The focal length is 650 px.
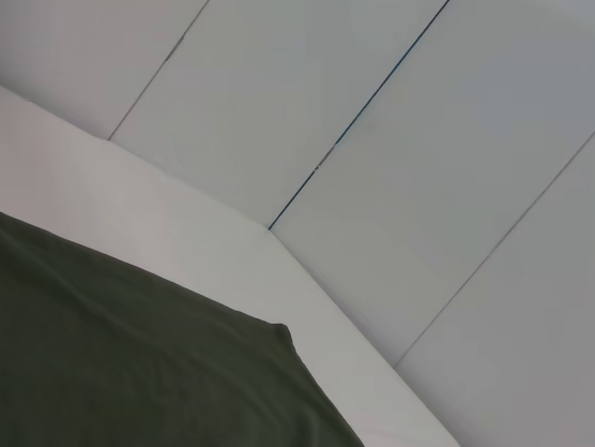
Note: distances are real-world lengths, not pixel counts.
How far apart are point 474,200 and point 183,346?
2.218 feet

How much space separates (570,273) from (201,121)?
2.091 ft

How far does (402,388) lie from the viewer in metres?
0.980

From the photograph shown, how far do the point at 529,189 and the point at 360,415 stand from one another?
507 millimetres

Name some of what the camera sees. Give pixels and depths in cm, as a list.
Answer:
- shirt (125, 384): 45.9 cm
- white bench (179, 223): 91.5 cm

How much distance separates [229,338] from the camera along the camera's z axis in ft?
2.173

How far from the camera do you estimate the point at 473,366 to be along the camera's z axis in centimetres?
100.6

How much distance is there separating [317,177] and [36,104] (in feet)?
1.829

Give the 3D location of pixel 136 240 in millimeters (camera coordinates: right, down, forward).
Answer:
(-181, 19, 736)

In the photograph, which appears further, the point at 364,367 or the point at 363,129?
the point at 363,129

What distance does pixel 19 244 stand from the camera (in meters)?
0.520

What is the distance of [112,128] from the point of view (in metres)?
1.034

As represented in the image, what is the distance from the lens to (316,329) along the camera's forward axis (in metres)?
0.932

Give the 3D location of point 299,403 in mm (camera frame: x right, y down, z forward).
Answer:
(2, 177, 640)

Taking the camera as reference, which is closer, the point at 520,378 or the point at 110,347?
the point at 110,347

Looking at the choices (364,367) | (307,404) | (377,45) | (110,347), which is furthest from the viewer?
(377,45)

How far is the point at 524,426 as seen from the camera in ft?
3.058

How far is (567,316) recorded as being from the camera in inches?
37.40
